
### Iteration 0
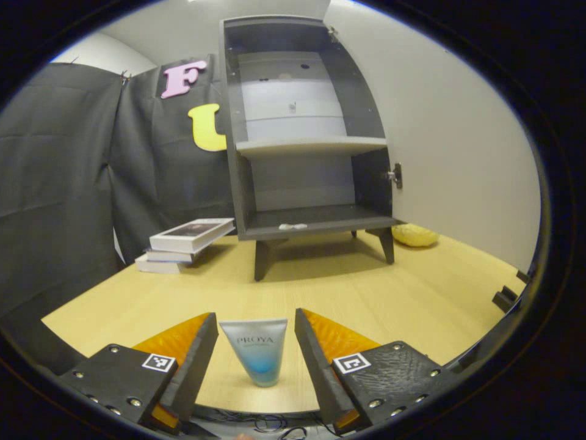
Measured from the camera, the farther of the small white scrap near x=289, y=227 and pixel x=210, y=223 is pixel x=210, y=223.

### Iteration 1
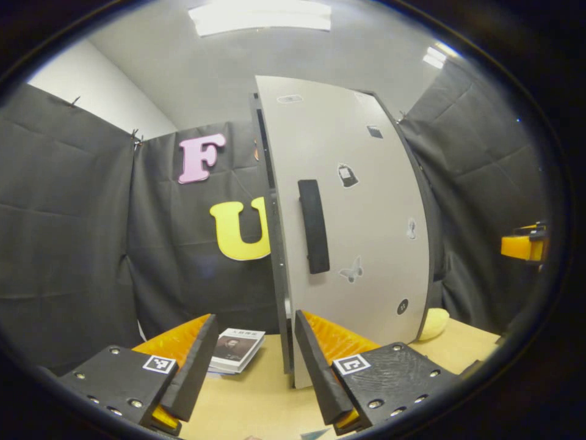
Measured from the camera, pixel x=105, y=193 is 693mm away.
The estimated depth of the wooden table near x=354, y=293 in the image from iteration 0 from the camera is 178mm.
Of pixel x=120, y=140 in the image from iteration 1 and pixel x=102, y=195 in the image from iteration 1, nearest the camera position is pixel x=102, y=195 in the image from iteration 1.
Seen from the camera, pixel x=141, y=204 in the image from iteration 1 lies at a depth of 833mm.
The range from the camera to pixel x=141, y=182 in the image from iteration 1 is 846mm.
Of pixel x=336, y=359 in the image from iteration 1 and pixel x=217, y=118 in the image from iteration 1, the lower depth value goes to pixel x=336, y=359 in the image from iteration 1.
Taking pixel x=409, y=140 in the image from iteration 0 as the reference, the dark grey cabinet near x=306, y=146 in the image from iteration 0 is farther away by 45mm.
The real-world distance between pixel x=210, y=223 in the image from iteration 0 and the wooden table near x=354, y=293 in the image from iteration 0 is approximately 234mm.
